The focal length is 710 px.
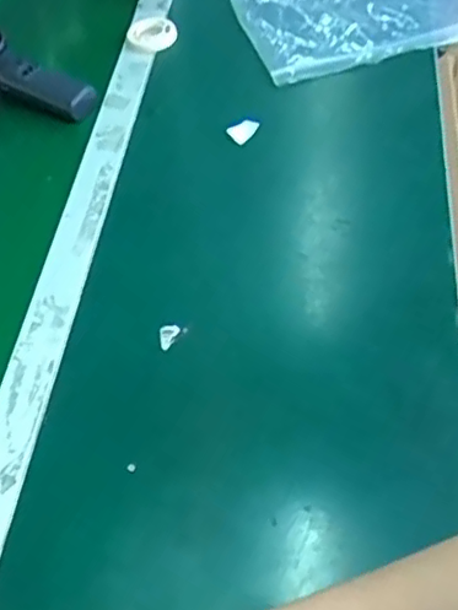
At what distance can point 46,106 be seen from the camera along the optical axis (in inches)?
29.12

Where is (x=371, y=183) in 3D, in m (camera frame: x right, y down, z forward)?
(0.124, -0.106, 0.645)

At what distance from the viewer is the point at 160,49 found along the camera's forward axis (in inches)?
31.86

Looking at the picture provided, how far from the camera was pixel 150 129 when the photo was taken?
0.727 m

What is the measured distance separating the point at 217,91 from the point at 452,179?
0.286m

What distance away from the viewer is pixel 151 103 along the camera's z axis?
75.4 cm

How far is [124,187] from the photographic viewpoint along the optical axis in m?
0.677

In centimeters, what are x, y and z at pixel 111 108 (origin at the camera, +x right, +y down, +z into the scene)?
(-12.2, -20.0, 74.2)

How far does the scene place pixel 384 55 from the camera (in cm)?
74.1

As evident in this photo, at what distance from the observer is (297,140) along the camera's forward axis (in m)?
0.680

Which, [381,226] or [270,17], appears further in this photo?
[270,17]

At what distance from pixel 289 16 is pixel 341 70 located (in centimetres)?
11.6

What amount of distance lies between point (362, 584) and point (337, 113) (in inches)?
18.00

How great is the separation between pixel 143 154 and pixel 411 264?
280mm

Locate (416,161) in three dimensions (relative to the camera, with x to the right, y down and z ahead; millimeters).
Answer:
(164, -125, 647)

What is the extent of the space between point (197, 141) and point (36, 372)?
29.4 cm

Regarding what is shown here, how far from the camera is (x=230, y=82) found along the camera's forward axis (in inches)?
30.74

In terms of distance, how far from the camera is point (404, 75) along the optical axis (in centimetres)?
71.8

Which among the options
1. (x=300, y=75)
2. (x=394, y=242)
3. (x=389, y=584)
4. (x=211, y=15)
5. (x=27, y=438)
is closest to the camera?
(x=389, y=584)

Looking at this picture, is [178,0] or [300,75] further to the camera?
[178,0]

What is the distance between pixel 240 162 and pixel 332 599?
43.0cm

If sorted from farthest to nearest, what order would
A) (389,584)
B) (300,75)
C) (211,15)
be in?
(211,15) > (300,75) > (389,584)

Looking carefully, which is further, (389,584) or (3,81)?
(3,81)
